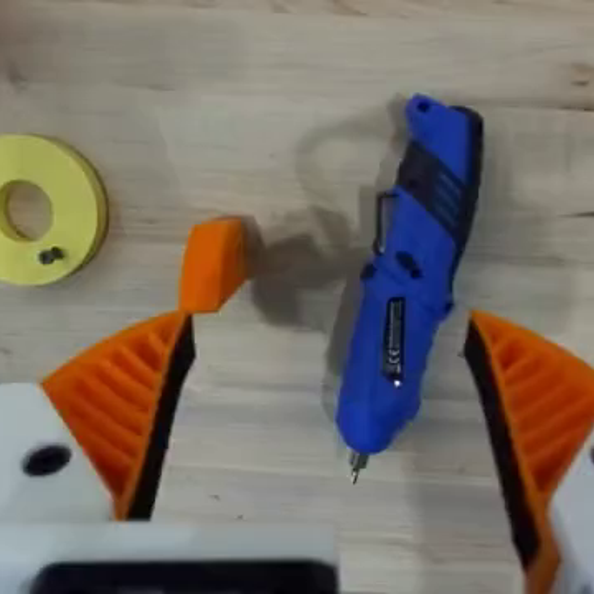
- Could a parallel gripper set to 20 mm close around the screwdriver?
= No
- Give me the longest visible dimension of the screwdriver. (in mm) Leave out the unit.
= 200
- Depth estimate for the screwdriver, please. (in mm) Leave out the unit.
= 332
